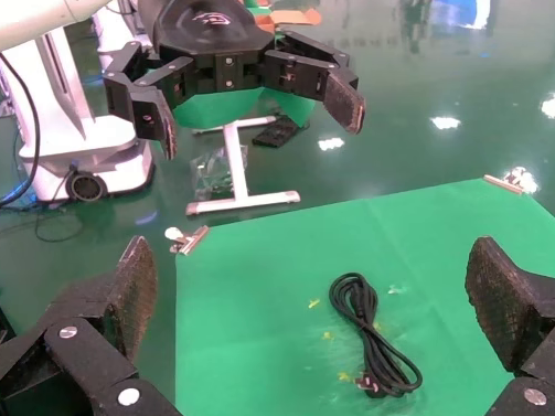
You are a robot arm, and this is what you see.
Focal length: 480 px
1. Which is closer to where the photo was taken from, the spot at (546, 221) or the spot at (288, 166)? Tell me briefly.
The spot at (546, 221) is the nearer one.
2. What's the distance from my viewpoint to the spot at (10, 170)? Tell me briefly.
The depth is 2.7 m.
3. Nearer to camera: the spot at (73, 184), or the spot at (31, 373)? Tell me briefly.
The spot at (31, 373) is closer.
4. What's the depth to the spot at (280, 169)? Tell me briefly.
Close to 2.3 m.
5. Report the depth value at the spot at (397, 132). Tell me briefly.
Roughly 2.2 m.
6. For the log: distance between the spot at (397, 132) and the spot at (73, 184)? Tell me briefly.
I get 1.6 m.
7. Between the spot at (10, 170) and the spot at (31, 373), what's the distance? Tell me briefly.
roughly 3.0 m
